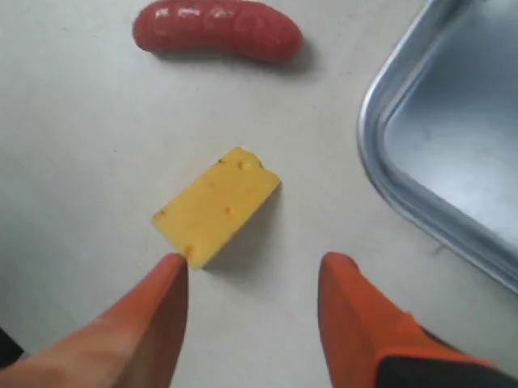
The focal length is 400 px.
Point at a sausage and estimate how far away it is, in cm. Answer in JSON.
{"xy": [219, 31], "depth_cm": 20.8}
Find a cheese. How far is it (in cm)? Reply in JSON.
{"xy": [217, 206], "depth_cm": 20.5}
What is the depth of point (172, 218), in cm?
19.6
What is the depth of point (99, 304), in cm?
25.9
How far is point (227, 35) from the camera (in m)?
0.21
